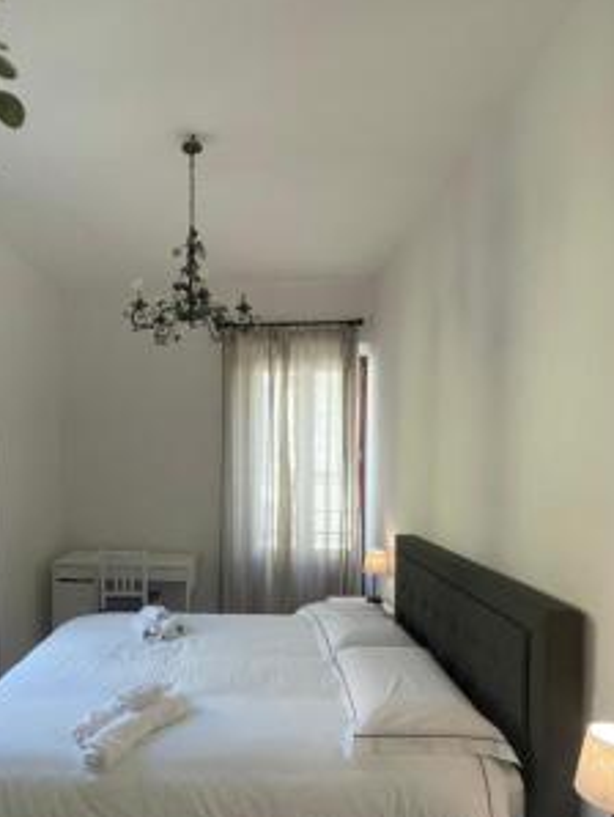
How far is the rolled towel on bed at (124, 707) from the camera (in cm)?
236.7
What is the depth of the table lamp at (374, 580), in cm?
418.0
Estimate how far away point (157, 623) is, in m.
3.52
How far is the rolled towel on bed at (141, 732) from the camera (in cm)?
221.3
